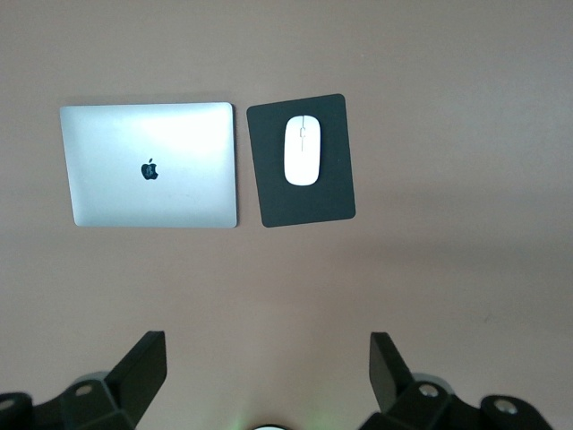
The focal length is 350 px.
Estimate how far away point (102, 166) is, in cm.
60.5
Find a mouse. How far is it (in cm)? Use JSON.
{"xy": [303, 127], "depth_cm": 56.7}
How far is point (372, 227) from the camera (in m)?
0.60
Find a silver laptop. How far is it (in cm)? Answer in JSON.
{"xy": [149, 165], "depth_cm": 59.8}
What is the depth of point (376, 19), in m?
0.54
